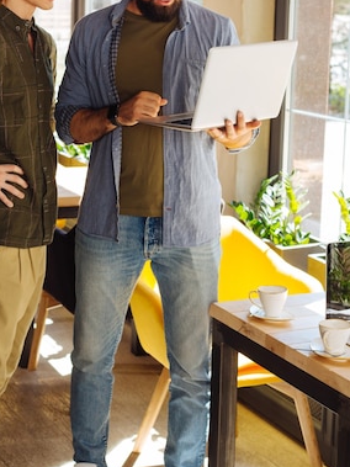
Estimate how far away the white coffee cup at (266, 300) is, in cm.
263.9
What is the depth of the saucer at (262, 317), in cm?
263.3
